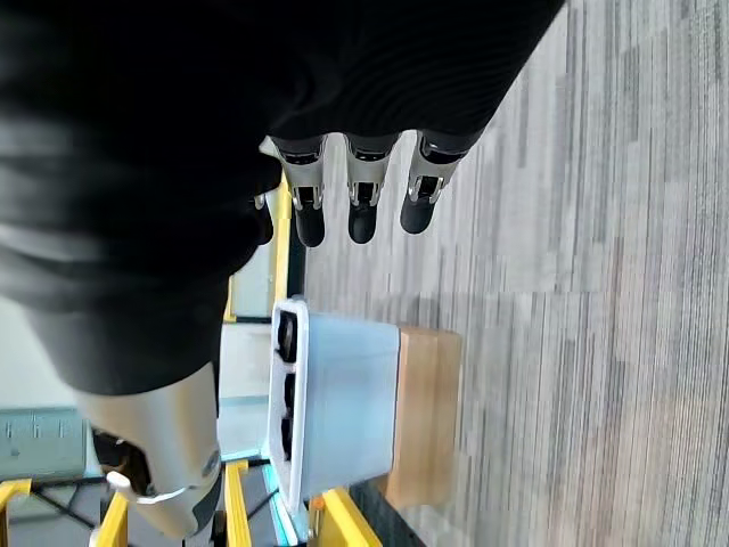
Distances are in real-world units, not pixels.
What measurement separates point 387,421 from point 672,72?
0.791 m

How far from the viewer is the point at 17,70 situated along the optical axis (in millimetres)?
46

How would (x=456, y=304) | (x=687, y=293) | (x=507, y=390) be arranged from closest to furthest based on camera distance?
(x=687, y=293) → (x=507, y=390) → (x=456, y=304)

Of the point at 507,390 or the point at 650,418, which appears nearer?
the point at 650,418

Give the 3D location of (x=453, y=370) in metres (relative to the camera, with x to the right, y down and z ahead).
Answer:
(0.258, 0.191, 0.870)

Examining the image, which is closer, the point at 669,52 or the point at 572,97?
the point at 669,52

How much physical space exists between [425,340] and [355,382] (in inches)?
7.44

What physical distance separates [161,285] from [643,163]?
2.223 feet

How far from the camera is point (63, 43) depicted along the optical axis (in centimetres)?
4.5

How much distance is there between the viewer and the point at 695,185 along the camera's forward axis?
0.466m

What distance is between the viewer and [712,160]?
44.9 centimetres

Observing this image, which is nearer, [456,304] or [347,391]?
[347,391]

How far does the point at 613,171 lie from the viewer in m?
0.562

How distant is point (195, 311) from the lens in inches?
3.03

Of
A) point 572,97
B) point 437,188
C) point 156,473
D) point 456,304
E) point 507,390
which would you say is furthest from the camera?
point 456,304

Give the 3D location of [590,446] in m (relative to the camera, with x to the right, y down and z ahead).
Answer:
(0.395, 0.250, 0.586)

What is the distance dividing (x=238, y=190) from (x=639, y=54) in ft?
2.382

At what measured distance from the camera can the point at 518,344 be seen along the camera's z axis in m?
0.717

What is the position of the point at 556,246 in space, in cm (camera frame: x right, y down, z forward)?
(37.5, -8.1, 64.7)

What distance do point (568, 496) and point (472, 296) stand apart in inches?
16.31

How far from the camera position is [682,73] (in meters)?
0.477

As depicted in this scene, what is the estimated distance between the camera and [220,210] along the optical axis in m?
0.067

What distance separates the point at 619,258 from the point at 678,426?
0.246m
